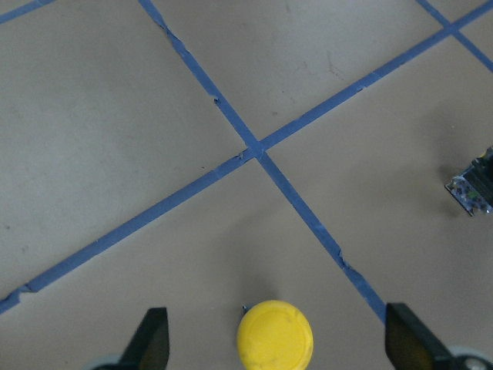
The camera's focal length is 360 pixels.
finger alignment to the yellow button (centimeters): right 1.1 and down 3.3
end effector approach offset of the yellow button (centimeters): 6.0
